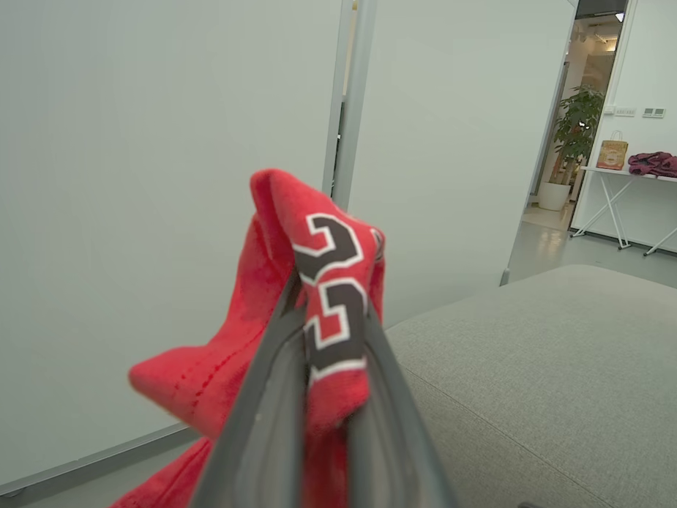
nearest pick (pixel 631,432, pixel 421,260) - pixel 631,432
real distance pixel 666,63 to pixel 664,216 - 1347 mm
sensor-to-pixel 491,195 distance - 1258 mm
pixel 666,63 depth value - 3127 mm
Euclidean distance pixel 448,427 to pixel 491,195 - 954 mm
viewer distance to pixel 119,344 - 574 mm
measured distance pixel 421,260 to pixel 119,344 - 822 mm
